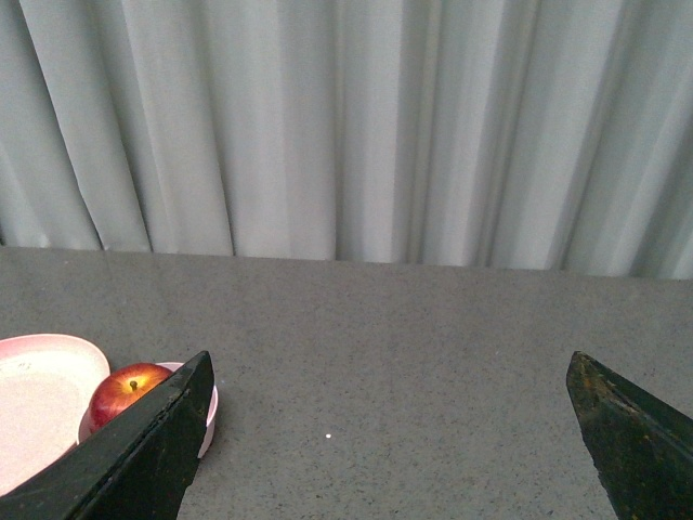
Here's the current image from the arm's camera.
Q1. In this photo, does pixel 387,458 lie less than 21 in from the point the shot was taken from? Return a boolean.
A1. true

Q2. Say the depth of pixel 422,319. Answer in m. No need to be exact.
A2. 0.58

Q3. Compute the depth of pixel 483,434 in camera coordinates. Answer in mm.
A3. 425

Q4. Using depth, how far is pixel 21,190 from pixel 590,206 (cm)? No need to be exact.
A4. 92

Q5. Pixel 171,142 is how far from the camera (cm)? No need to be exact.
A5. 61

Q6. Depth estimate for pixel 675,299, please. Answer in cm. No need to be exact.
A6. 63

